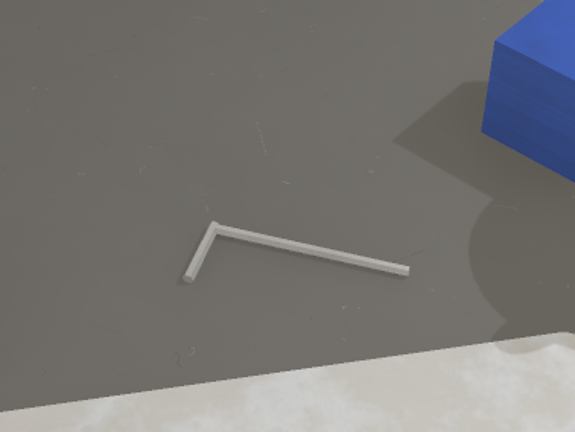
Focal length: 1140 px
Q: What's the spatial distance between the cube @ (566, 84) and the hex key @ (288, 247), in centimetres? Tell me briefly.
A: Roughly 12.5cm.
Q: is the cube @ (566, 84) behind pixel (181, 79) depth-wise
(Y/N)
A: N
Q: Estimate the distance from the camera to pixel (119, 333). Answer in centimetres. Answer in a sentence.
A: That's 40.9cm.
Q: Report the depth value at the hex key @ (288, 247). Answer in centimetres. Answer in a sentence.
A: It's about 43.3cm away.
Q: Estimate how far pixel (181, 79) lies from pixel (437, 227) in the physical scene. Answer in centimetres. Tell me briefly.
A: 13.8cm
